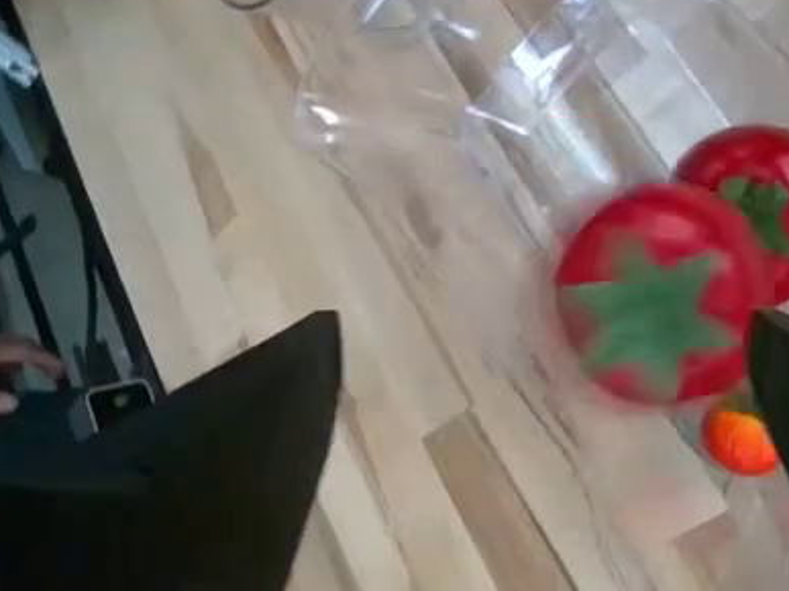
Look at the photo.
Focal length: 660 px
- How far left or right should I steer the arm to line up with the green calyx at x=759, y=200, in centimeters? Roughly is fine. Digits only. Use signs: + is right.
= 9
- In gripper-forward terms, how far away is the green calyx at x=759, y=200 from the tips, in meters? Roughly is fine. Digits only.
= 0.13
